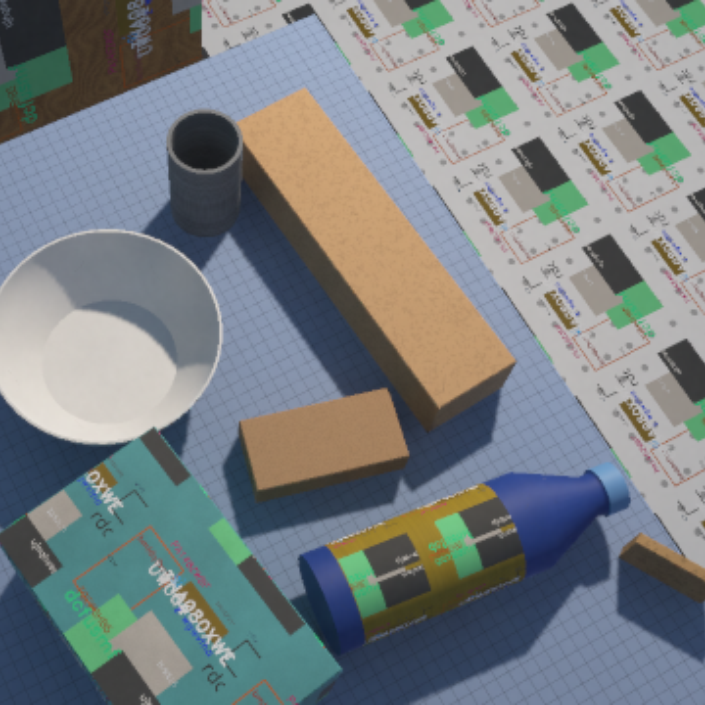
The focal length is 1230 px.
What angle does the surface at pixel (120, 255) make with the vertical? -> 30°
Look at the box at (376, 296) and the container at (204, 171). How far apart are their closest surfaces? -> 0.4 inches
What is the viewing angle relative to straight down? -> 25°
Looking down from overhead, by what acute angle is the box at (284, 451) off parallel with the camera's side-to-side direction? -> 16°
